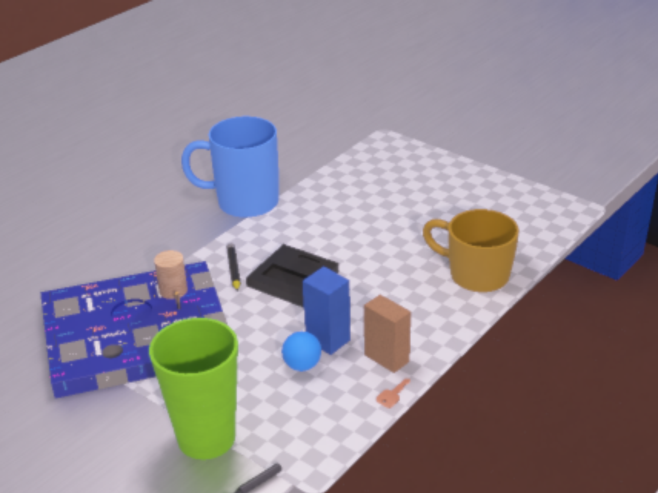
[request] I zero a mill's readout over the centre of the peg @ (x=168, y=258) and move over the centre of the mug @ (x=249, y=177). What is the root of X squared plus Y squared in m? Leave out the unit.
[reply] 0.217
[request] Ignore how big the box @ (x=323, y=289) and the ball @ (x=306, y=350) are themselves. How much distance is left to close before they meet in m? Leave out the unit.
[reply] 0.010
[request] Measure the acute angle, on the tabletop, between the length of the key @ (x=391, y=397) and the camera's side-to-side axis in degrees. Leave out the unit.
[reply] 49
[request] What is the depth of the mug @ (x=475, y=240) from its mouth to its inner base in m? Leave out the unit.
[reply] 0.061
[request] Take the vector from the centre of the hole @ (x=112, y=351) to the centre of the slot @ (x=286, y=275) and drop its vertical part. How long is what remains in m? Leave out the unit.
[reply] 0.213
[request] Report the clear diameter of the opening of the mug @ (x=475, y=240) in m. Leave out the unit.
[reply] 0.071
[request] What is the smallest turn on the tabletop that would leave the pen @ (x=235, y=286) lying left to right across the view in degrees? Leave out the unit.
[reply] 81
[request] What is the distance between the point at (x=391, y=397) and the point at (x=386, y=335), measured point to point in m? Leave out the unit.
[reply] 0.060
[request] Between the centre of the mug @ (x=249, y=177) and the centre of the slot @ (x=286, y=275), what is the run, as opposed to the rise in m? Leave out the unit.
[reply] 0.184
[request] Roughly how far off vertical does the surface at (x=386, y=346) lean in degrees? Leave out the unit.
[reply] 0
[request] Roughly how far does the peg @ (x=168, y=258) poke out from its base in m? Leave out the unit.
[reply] 0.042
